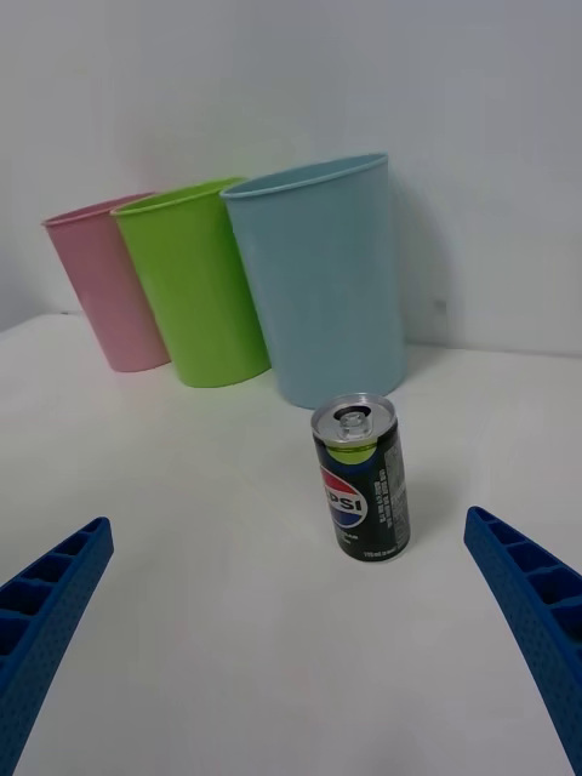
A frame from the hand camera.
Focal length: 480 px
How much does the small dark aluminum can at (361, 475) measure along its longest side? ~0.11 m
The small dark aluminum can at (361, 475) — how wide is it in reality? ~0.05 m
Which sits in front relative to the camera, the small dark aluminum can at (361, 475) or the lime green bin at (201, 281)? the small dark aluminum can
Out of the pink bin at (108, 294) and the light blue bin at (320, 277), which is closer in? the light blue bin
